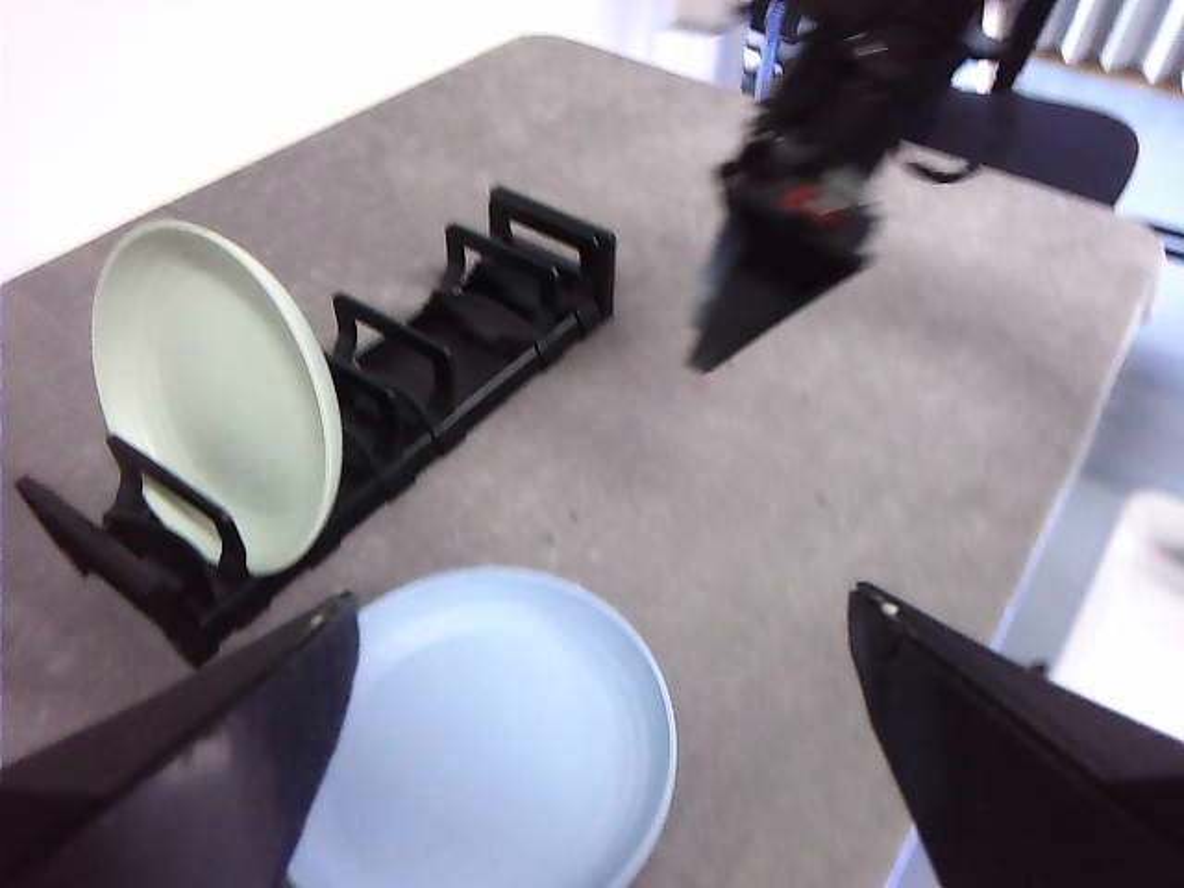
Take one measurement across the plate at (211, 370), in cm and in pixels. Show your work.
True span ≈ 18.5 cm
Edge pixels: (105, 267), (334, 496)
Span in the image = √((334 - 105)² + (496 - 267)²) = 324 px
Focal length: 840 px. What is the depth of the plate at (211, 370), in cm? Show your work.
Depth = focal length × true span / span in the image = 840 × 18.5 / 324 = 48.0 cm
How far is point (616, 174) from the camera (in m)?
0.842
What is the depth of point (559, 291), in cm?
63.4
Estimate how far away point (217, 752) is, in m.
0.091
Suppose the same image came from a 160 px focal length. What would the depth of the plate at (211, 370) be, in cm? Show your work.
Depth = focal length × true span / span in the image = 160 × 18.5 / 324 = 9.1 cm
